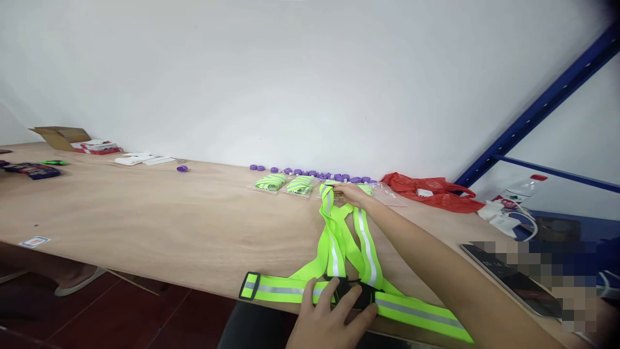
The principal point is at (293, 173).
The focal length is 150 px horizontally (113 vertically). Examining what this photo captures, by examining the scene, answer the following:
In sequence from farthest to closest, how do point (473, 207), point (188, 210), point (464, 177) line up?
point (464, 177), point (473, 207), point (188, 210)

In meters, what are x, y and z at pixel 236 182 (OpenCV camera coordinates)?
(-0.238, 0.053, 0.630)

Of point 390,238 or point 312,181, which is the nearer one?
point 390,238

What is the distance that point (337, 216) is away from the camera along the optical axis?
444mm

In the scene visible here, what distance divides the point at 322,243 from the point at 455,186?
0.744m

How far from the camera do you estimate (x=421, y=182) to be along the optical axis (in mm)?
674

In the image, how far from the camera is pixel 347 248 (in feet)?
1.163

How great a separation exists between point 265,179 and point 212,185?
21.1cm

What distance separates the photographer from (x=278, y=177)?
65.7 centimetres

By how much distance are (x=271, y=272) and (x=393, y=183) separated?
63.4 centimetres

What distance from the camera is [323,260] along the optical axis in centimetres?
33.4

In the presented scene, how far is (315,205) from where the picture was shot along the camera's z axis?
520 mm

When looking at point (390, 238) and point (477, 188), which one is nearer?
point (390, 238)

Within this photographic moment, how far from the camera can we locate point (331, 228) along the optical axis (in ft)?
1.344

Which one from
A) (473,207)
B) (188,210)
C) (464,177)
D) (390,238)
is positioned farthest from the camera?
(464,177)

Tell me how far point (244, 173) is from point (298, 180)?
0.278 meters

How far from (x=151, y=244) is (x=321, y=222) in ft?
1.394

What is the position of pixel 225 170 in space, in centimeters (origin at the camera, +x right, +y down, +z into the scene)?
(-33.8, -1.7, 75.1)

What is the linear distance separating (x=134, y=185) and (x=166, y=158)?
36.3cm

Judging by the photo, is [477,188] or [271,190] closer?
[271,190]

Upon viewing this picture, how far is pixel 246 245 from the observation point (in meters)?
0.366

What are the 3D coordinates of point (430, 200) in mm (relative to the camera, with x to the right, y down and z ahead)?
(554, 146, 606)

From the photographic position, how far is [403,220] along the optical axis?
0.962 feet
